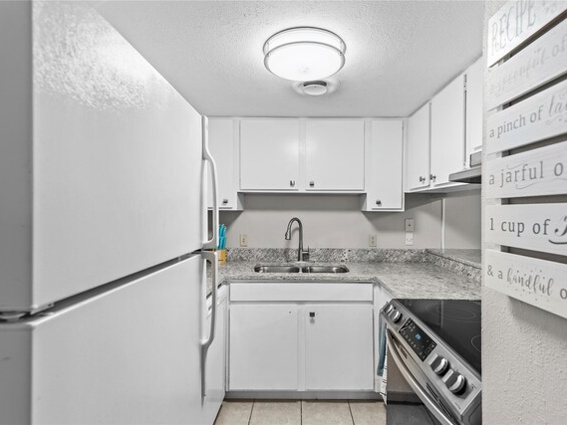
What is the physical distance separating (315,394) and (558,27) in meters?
2.40

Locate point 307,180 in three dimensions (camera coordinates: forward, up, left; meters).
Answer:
(2.67, 0.26, -0.20)

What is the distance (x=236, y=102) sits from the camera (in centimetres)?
235

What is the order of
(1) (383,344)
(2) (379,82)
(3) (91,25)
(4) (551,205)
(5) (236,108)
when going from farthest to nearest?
(5) (236,108), (2) (379,82), (1) (383,344), (3) (91,25), (4) (551,205)

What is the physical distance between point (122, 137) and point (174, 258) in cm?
41

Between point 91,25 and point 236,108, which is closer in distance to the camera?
point 91,25

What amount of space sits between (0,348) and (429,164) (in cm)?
231

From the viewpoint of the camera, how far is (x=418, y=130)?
7.91ft

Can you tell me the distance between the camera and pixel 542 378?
0.51 meters

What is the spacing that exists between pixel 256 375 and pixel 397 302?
129cm

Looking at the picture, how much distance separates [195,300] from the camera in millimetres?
1124

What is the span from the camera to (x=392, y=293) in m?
1.82

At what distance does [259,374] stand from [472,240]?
6.79 ft

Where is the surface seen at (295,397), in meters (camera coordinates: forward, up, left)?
(2.28, -1.30, -0.09)

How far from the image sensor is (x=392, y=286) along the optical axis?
1923 mm

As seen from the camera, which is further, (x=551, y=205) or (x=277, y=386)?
(x=277, y=386)

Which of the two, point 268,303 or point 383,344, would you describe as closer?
point 383,344

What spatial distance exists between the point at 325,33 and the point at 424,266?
201cm

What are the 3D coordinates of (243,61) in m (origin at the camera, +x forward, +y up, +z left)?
(1.73, 0.80, 0.21)

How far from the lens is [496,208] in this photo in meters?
0.60

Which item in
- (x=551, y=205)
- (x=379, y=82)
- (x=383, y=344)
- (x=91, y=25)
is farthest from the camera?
(x=379, y=82)

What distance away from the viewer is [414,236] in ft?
9.45

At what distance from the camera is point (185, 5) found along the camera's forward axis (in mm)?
1301
